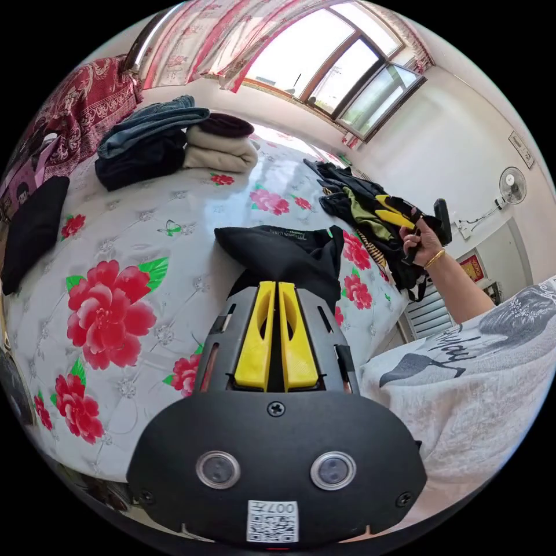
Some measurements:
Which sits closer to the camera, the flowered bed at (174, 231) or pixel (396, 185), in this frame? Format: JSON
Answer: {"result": "flowered bed at (174, 231)"}
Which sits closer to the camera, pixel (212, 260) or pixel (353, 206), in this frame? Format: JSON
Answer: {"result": "pixel (212, 260)"}
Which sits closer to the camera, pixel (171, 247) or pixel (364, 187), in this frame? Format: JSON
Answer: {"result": "pixel (171, 247)"}
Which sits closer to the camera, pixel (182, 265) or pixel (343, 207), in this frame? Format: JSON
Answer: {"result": "pixel (182, 265)"}
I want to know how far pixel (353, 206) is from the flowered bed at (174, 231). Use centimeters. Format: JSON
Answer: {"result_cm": 67.4}
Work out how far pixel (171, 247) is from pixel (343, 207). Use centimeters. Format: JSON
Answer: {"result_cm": 63.9}
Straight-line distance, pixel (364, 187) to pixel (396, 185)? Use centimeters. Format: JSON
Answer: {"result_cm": 125.5}
